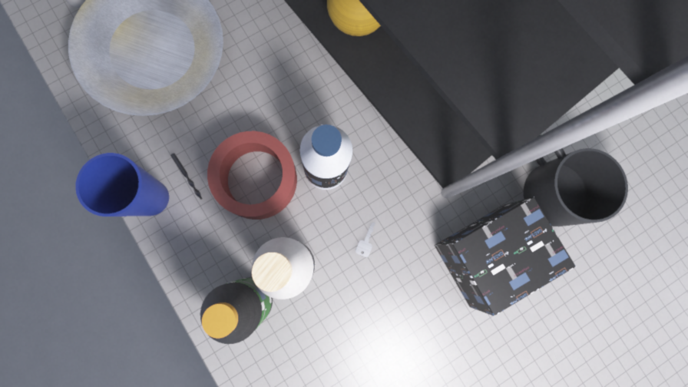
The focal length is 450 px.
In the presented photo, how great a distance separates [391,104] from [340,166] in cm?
16.5

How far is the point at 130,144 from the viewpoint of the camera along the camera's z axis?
584 millimetres

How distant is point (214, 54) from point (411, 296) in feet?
1.34

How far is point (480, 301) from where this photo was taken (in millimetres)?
514

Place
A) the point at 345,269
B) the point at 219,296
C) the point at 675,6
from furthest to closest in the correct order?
1. the point at 345,269
2. the point at 219,296
3. the point at 675,6

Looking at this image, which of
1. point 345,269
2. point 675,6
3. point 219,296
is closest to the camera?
point 675,6

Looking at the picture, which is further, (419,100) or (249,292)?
(419,100)

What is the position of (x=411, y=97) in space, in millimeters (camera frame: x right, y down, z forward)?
(91, -130, 600)

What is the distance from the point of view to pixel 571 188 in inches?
23.61

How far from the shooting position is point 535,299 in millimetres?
582

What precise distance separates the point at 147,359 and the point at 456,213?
3.899 ft

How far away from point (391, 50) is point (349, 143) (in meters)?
0.20

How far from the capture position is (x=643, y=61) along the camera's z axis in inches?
8.65

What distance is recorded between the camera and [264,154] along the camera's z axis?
0.59m

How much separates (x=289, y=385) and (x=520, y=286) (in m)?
0.30

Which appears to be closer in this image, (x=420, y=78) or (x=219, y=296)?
(x=219, y=296)

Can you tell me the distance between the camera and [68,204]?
1422 millimetres

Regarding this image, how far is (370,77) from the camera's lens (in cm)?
60.1

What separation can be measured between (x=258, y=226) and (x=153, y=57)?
26.8cm

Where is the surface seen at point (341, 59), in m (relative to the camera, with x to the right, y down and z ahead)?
(-0.004, -0.181, 0.603)

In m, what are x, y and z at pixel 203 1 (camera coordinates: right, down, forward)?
(-0.186, -0.256, 0.592)

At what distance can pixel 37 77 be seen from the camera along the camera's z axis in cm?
147.2
